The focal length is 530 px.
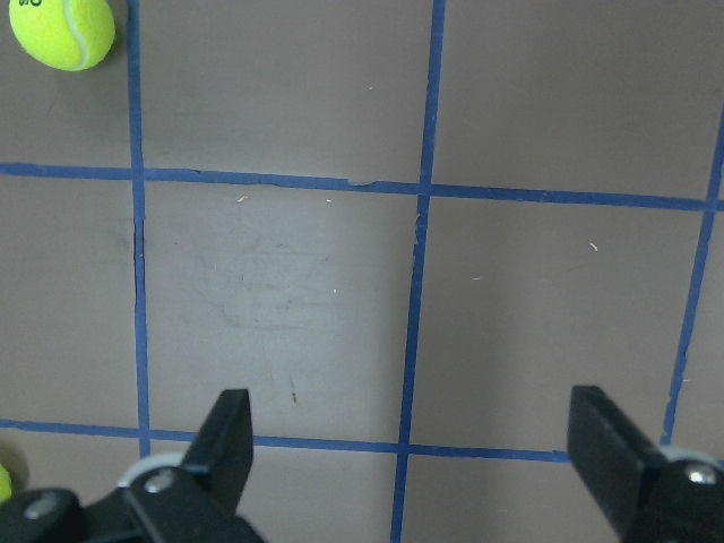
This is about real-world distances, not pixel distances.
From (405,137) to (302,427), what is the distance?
0.27 m

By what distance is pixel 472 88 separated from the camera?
42.2cm

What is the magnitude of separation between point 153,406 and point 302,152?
0.27 meters

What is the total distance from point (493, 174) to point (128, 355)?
355 millimetres

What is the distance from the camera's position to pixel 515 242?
448 mm

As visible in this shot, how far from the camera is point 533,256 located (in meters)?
0.45

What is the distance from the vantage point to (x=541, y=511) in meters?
0.50

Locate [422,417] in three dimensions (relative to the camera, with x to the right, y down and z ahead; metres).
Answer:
(0.047, 0.135, 0.481)

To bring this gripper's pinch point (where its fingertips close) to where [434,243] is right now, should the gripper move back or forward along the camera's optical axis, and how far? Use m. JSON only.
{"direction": "forward", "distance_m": 0.289}

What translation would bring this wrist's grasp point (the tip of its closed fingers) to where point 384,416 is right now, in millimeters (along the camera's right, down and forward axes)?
(0, 95, 322)

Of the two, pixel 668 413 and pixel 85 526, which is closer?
pixel 85 526

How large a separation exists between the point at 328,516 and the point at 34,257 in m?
0.35

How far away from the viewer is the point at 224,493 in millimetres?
117

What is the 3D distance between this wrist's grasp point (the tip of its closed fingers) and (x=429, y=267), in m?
0.30

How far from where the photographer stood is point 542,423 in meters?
0.48

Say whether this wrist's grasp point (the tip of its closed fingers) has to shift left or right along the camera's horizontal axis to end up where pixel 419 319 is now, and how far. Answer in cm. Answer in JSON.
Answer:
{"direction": "right", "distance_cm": 3.0}

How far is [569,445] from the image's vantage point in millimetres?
145

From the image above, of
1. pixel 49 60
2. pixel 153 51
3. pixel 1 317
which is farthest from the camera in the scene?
pixel 1 317

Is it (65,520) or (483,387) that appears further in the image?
(483,387)

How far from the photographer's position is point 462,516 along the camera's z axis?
0.50 m

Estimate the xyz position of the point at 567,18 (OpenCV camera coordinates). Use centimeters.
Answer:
(15.3, -19.6, 41.1)

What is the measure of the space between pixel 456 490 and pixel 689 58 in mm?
420

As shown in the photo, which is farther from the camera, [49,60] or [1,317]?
[1,317]

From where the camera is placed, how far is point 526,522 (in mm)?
503

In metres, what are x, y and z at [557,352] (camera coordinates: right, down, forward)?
(0.164, 0.073, 0.467)

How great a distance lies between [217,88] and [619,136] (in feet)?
1.07

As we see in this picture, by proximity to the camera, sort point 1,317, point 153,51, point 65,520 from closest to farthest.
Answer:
point 65,520, point 153,51, point 1,317
